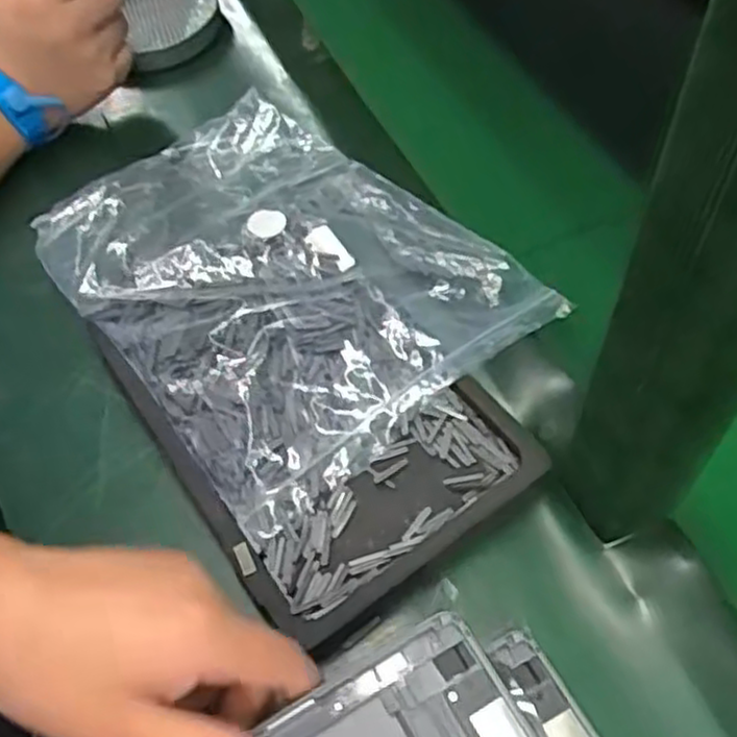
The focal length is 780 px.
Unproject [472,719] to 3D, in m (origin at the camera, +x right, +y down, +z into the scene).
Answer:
(0.038, 0.129, 0.285)

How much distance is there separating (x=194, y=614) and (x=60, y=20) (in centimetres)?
43.5

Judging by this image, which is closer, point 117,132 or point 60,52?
point 60,52

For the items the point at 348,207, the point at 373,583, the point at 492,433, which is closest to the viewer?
the point at 373,583

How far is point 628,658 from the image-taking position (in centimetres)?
35.0

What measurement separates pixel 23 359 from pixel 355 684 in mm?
308

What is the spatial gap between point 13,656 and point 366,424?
20.2 centimetres

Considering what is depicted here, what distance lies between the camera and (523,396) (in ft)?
1.413

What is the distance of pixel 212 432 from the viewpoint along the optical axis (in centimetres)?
41.6

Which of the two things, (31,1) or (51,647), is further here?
(31,1)

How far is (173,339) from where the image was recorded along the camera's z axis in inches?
17.21

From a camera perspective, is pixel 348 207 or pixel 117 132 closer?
pixel 348 207

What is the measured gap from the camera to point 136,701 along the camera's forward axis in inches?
10.17

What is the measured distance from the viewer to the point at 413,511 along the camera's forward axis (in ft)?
1.271

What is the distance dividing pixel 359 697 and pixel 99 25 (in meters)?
0.474

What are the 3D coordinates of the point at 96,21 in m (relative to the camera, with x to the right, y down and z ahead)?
(-0.188, -0.240, 0.536)

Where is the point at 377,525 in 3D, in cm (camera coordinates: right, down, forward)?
(0.5, 7.8, 38.5)

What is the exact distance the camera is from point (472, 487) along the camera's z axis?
39.0 cm

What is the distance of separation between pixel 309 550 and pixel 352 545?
2.2 centimetres

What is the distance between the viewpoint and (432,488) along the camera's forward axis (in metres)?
0.392

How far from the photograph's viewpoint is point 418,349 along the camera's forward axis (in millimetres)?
431

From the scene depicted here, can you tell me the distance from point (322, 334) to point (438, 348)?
0.067 meters

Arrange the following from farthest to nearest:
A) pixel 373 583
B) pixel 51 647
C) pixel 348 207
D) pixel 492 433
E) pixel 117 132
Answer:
1. pixel 117 132
2. pixel 348 207
3. pixel 492 433
4. pixel 373 583
5. pixel 51 647
